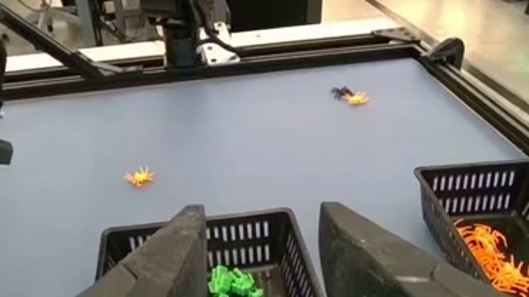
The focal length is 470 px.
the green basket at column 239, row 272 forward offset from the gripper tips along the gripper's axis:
232 millimeters
